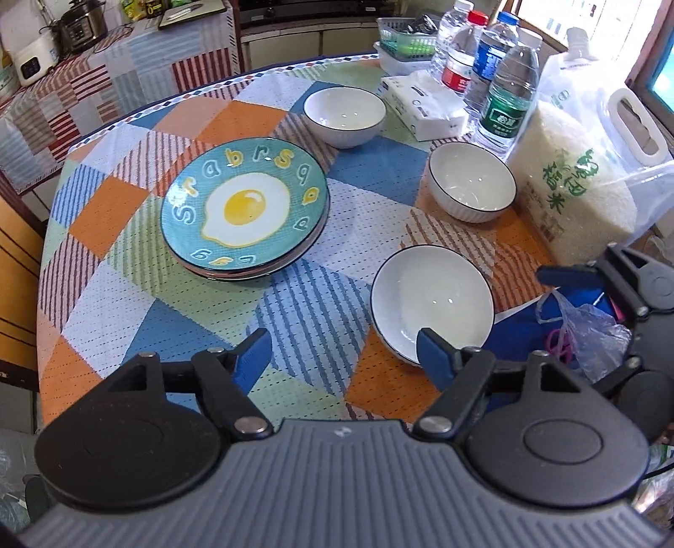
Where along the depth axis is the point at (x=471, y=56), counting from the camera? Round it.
40 centimeters.
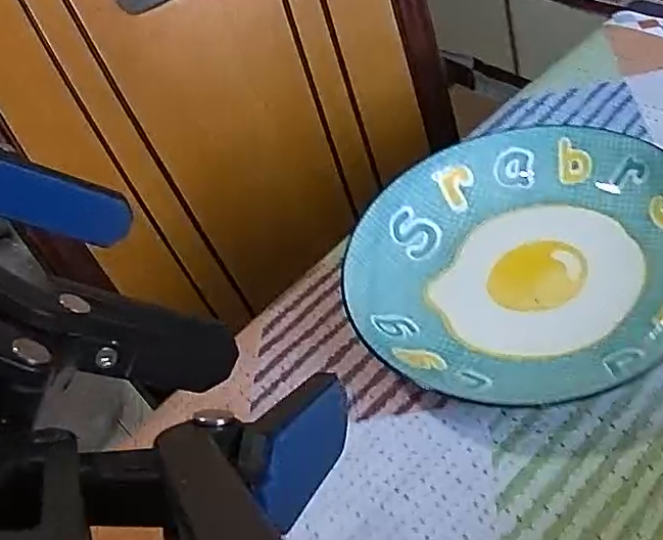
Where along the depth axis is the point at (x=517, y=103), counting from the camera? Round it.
52 centimeters.
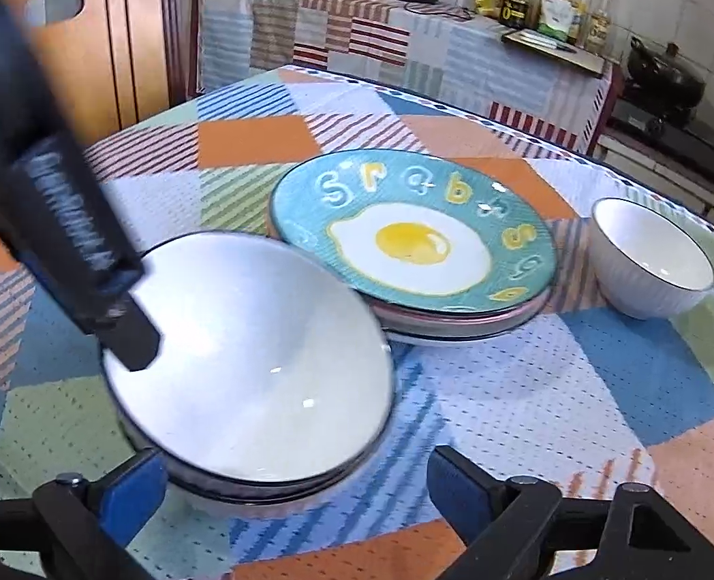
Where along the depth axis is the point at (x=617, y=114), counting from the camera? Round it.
120 centimeters.
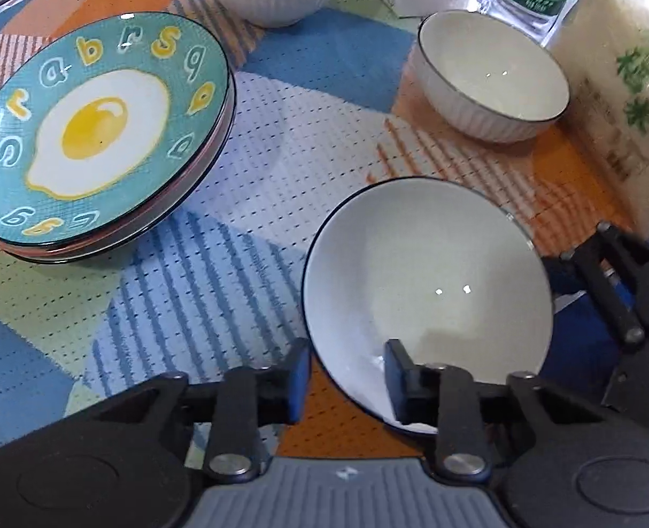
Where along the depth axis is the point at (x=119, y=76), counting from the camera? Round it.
24 centimeters.
